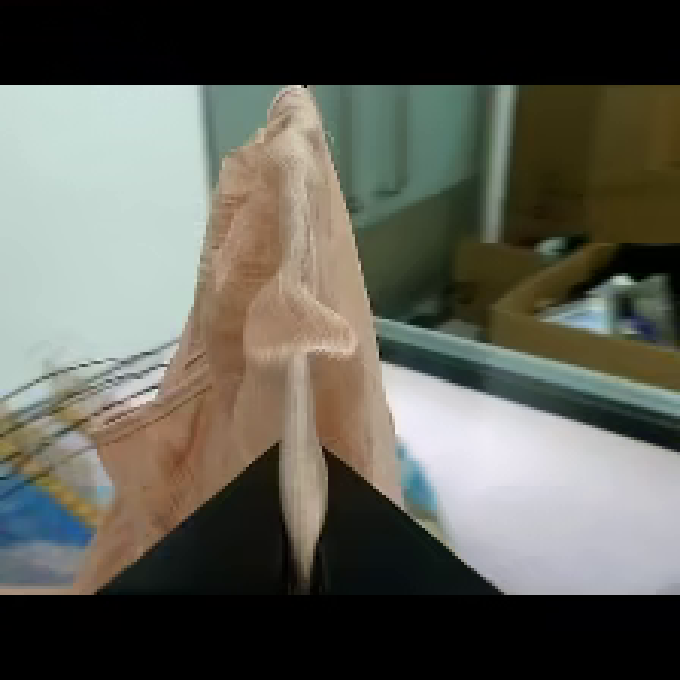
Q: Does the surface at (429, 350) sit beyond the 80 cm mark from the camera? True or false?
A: True.
